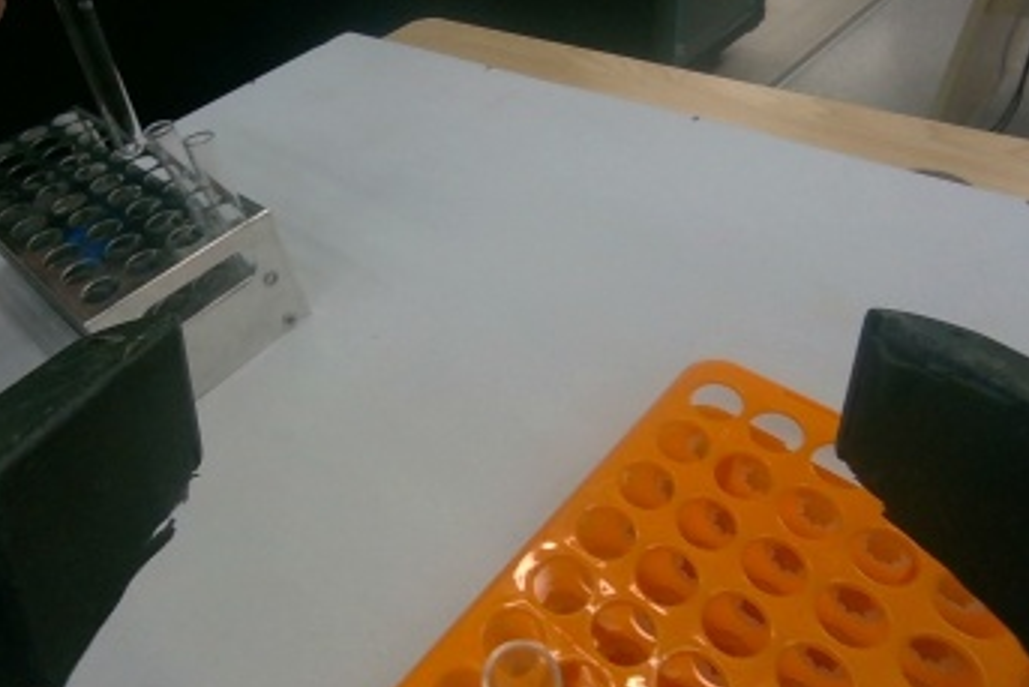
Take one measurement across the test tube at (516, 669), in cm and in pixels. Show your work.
Real size ≈ 2.1 cm
Edges: (484, 669), (559, 669)
Size in pixels = 559 - 484 = 75 px
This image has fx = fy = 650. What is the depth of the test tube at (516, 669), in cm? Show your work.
Depth = focal length * real size / size in pixels = 650 * 2.1 / 75 = 18.2 cm
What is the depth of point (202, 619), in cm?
26.0
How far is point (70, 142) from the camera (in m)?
0.419
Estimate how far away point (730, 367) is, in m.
0.247
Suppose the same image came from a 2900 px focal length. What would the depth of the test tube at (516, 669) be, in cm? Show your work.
Depth = focal length * real size / size in pixels = 2900 * 2.1 / 75 = 81.2 cm
